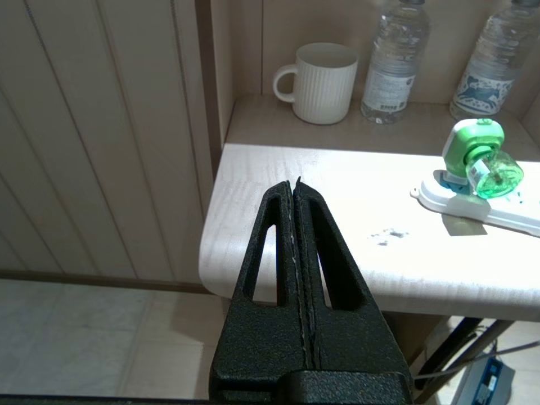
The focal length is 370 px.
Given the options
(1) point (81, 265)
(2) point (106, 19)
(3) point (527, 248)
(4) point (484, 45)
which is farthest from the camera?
(1) point (81, 265)

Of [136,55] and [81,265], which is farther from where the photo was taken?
[81,265]

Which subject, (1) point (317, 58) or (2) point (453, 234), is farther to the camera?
(1) point (317, 58)

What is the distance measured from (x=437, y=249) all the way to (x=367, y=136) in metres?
0.218

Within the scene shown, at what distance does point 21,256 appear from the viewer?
3.945 feet

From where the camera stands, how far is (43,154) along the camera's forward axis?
854mm

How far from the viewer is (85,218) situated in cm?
101.8

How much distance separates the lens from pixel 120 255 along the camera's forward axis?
1141 millimetres

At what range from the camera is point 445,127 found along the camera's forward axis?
0.585 meters

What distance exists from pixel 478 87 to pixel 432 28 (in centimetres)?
11.1

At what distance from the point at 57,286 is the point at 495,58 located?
138.4cm

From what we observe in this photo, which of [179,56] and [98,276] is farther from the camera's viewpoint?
[98,276]

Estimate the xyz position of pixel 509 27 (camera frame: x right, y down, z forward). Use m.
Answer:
(0.314, -0.230, 0.491)

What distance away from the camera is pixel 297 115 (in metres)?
0.587

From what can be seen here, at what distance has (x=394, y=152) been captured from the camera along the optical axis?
1.764 ft

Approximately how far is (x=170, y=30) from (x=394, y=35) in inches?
14.34

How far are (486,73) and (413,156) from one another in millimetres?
156

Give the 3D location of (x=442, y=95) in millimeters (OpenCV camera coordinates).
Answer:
(291, -180, 631)

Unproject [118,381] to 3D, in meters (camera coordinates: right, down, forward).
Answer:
(-0.439, 0.520, 1.035)

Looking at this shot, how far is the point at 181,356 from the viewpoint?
1082 mm

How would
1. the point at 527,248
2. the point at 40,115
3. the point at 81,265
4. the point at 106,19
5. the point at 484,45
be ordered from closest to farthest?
the point at 527,248, the point at 484,45, the point at 106,19, the point at 40,115, the point at 81,265

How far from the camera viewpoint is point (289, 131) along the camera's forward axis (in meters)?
0.571

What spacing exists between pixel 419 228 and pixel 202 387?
842 mm
